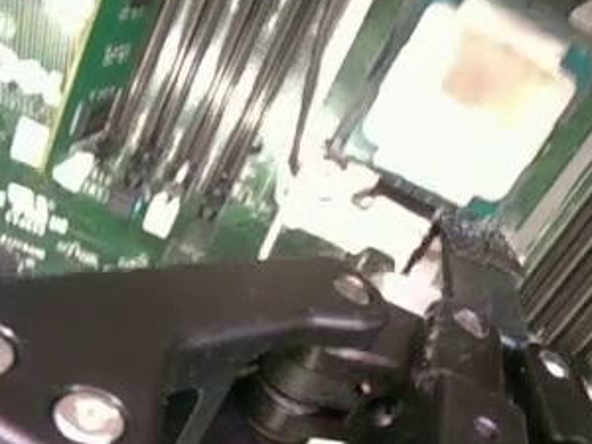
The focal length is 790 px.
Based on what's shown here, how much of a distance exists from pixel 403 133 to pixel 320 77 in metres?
0.025

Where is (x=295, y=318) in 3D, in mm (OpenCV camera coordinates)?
(0, 13, 102)

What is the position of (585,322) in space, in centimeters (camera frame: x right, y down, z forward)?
(8.8, 3.0, 22.9)

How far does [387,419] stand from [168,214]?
115 millimetres

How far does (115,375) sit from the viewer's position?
0.253 feet

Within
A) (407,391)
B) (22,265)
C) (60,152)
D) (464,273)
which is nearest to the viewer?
(407,391)

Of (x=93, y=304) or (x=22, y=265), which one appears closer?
(x=93, y=304)

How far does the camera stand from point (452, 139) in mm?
201

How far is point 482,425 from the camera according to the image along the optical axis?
89 millimetres

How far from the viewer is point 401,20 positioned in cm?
19.4

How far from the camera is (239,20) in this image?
0.201 m

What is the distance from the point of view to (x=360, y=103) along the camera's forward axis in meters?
0.204

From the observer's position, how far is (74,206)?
0.235 metres

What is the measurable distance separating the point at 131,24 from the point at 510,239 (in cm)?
11.3

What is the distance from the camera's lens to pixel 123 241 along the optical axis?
0.239 meters

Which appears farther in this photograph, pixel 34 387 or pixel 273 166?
pixel 273 166

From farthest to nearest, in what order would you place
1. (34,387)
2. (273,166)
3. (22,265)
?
(22,265)
(273,166)
(34,387)

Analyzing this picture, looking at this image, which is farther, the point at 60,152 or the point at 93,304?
the point at 60,152

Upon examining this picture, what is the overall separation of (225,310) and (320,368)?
0.018 metres

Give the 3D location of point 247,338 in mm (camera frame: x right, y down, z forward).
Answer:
(-6, 14, 96)

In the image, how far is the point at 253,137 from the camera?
0.709ft

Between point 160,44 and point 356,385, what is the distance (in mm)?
124
